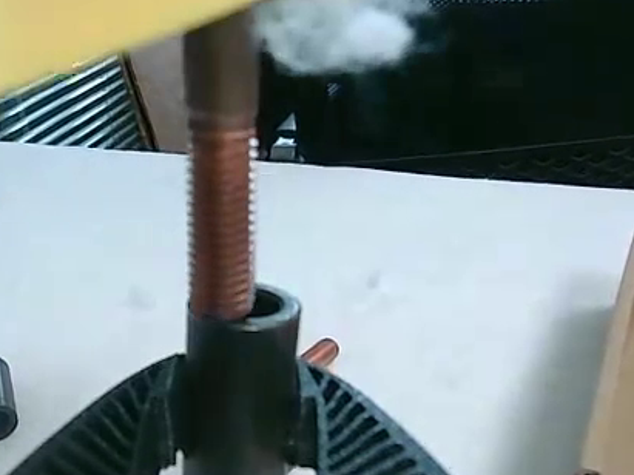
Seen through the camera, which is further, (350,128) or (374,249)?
(350,128)

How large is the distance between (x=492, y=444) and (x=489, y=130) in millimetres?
599

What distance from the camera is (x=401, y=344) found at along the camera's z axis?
304 millimetres

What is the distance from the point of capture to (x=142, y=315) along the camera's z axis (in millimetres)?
328

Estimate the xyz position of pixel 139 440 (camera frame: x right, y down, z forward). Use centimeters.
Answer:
(-2.7, 3.1, 10.3)

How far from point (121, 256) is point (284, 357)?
277 mm

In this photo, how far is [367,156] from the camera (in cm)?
84.3

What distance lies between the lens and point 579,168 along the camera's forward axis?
812 mm

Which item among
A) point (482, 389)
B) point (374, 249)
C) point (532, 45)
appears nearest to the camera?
point (482, 389)

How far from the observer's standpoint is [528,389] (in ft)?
0.908

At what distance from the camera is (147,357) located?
300 millimetres

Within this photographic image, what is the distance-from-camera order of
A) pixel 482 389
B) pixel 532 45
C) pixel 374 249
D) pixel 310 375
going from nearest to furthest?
pixel 310 375, pixel 482 389, pixel 374 249, pixel 532 45

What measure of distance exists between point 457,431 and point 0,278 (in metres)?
0.250

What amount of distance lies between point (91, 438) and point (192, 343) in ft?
0.084

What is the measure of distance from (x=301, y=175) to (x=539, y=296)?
18.5 centimetres

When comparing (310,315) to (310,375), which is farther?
(310,315)

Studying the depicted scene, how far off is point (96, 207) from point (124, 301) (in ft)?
0.377

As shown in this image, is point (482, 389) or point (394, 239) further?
point (394, 239)

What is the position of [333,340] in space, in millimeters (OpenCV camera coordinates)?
(7, 44, 296)

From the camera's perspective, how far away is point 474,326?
12.35 inches

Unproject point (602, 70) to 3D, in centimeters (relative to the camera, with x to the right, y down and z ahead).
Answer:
(29.5, -17.3, 76.0)

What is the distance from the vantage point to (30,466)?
3.75 inches

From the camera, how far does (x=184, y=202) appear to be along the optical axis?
43.3 cm
